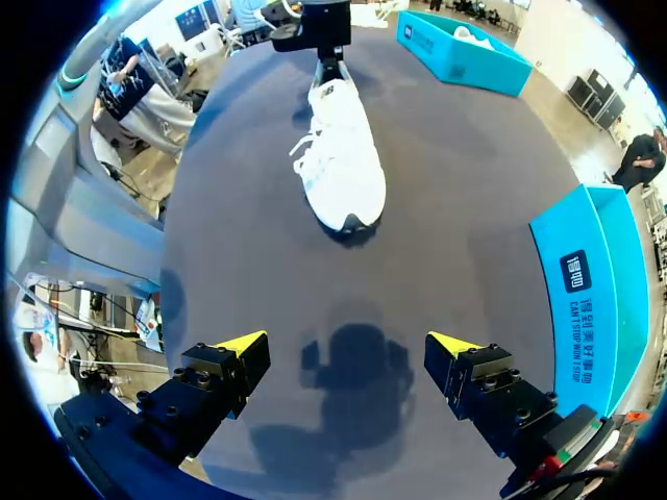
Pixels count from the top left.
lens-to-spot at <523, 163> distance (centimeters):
31.4
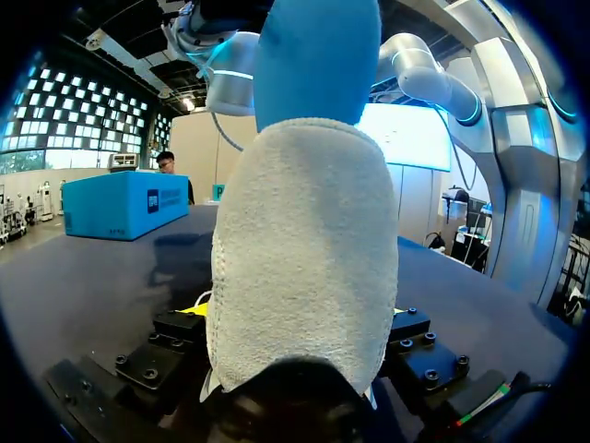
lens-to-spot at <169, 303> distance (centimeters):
15.0
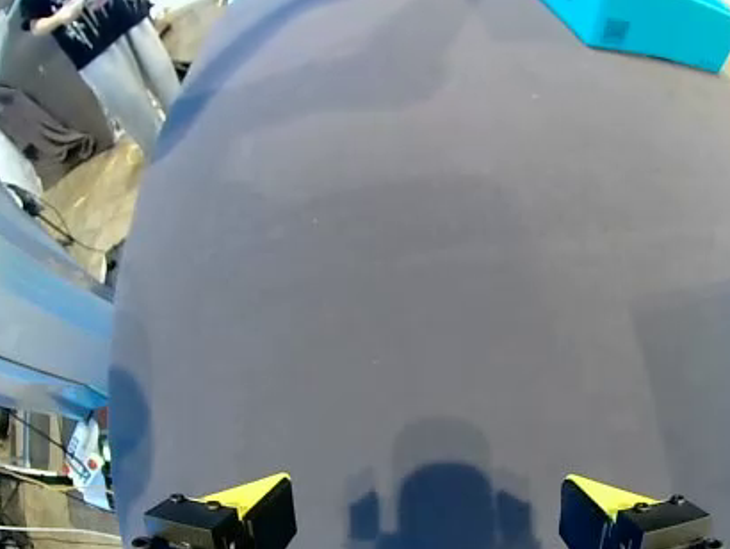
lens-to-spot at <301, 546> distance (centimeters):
22.0
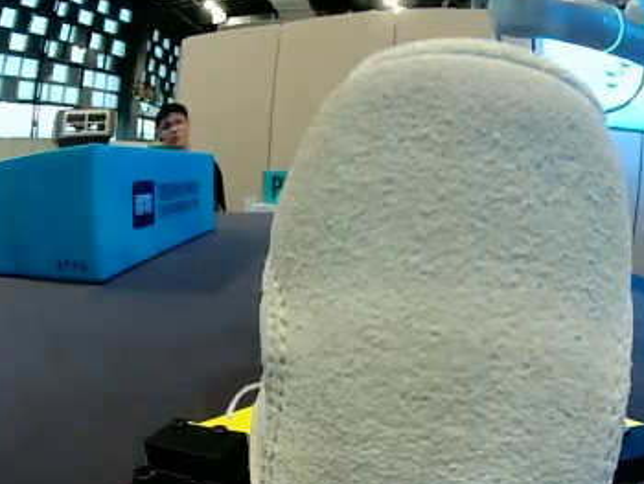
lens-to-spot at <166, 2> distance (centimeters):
499.5
